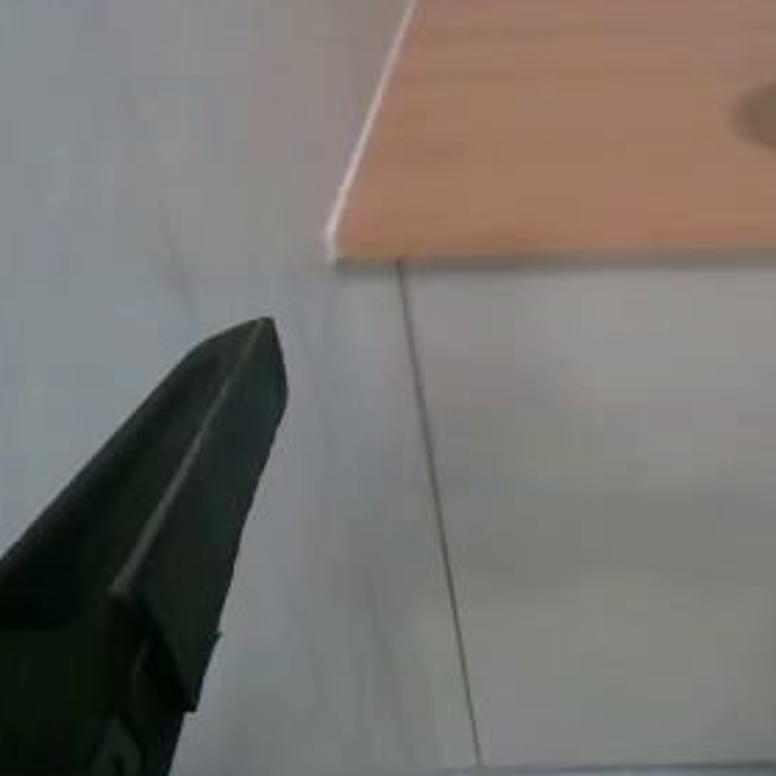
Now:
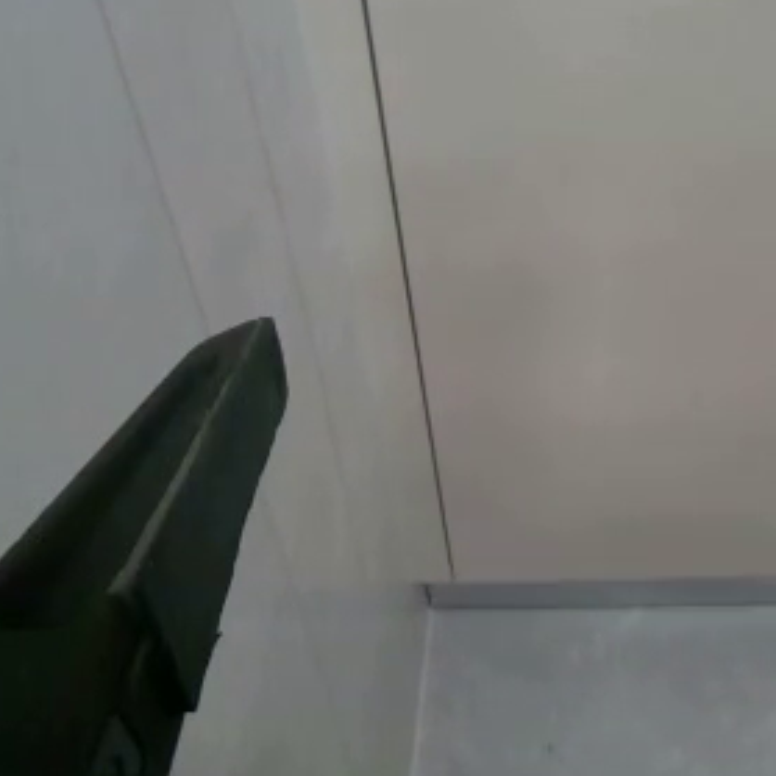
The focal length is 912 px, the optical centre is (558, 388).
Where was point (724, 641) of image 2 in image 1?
out of view
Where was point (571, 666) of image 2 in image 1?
out of view
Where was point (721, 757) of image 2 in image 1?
out of view
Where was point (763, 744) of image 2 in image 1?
out of view
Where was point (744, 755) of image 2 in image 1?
out of view
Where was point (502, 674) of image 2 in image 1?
out of view
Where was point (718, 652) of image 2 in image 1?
out of view
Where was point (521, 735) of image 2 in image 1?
out of view
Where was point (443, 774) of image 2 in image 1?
out of view
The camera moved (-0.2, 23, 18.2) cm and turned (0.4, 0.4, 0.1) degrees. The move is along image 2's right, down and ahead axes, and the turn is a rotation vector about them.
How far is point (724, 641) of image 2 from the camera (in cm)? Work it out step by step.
Match in image 1: out of view, so can't triangulate
Estimated depth ≈ 79.4 cm
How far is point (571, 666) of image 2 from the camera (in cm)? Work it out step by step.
Match in image 1: out of view, so can't triangulate
Estimated depth ≈ 77.7 cm
